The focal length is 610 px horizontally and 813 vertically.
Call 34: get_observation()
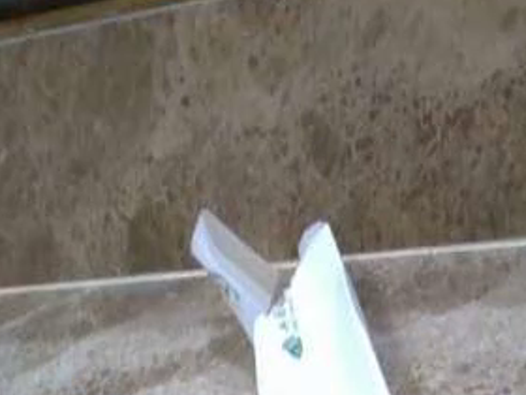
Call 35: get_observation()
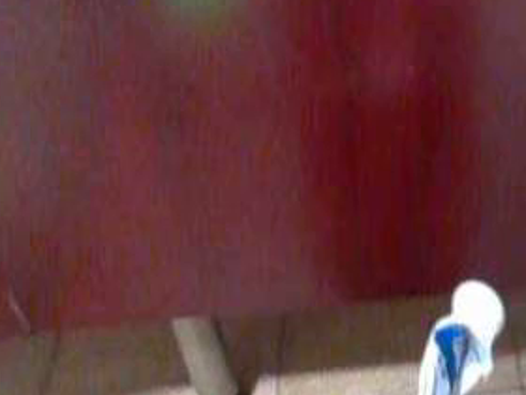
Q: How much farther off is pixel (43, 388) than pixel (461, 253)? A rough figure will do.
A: Approximately 0.34 m
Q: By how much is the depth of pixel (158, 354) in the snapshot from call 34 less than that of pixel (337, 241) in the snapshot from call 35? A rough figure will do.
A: 0.17 m
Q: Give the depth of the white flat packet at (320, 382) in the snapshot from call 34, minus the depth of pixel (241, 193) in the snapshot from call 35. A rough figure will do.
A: -0.24 m
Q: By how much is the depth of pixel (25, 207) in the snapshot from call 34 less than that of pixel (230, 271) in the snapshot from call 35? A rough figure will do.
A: 0.11 m
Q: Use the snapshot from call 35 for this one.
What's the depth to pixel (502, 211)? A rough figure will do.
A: Approximately 0.49 m
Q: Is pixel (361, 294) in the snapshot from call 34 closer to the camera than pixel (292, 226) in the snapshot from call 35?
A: Yes
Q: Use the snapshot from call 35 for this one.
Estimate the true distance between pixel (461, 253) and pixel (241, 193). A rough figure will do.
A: Approximately 0.19 m
